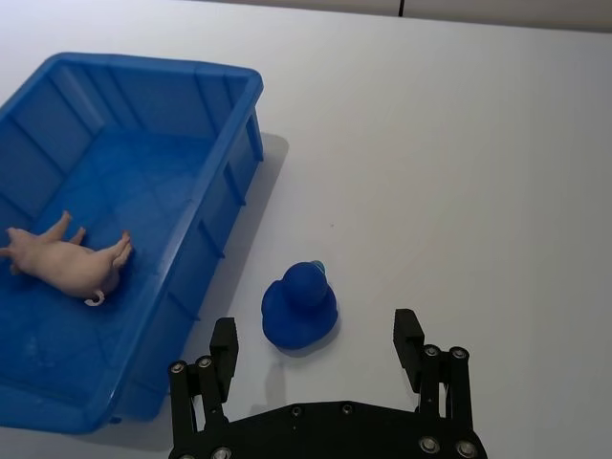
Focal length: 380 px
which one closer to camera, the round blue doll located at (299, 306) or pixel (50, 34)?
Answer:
the round blue doll located at (299, 306)
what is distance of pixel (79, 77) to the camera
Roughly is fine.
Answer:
30 cm
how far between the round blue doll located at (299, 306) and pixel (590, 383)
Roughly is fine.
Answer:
18 cm
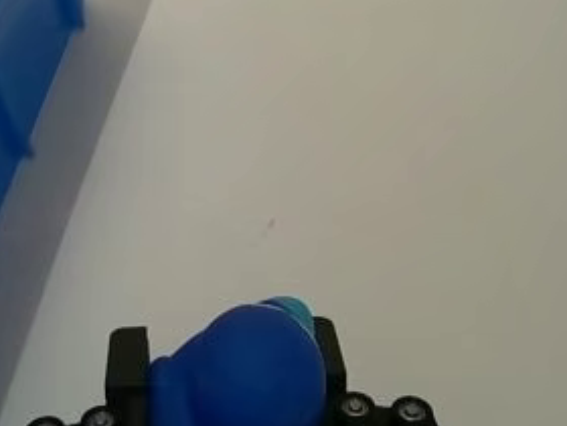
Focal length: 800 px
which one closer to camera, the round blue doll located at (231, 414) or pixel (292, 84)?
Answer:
the round blue doll located at (231, 414)
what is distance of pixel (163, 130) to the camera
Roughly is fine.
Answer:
23 cm
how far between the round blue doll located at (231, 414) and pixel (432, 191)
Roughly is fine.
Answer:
11 cm
